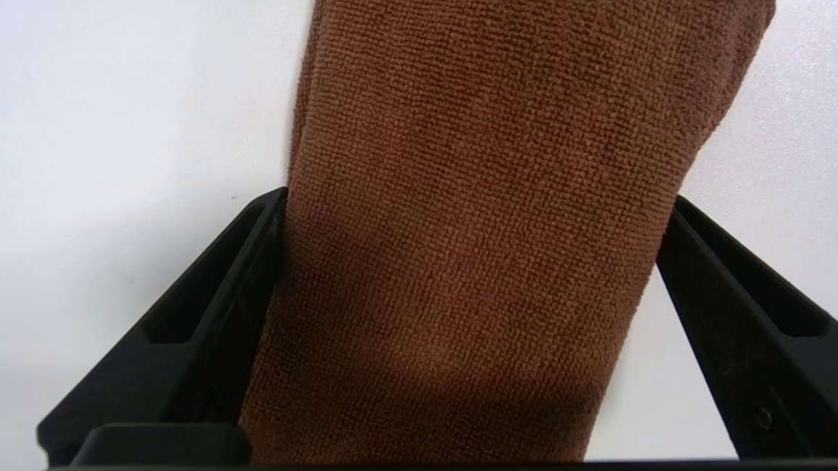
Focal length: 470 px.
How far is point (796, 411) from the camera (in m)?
0.07
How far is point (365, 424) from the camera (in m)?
0.11
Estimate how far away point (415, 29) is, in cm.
9.4
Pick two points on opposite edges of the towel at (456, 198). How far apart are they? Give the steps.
Physical size ≈ 8.3 cm
Opposite edges: (289, 169), (662, 234)
Apparent size = √((662 − 289)² + (234 − 169)²) = 379 px
